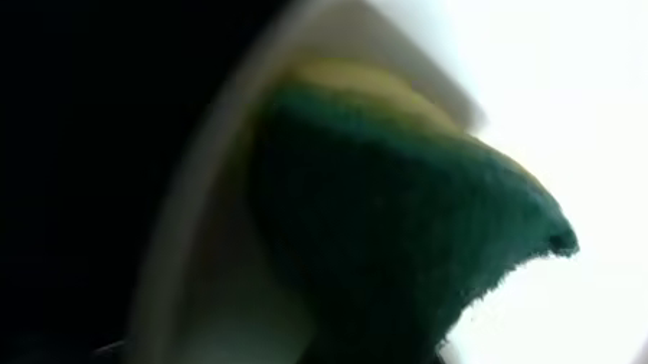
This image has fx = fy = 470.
In this photo, does the green-and-yellow sponge seen at (x=395, y=220) lie less than 16 centimeters from the point the shot was taken from? True or false? Answer: True.
In this photo, does the spot at (x=645, y=112) lie less than 17 centimeters from the point the shot was taken from? True or false? Answer: True.
In this photo, does the spot at (x=483, y=6) lie less than 4 centimeters from the point the shot was taken from? True or false? Answer: False.
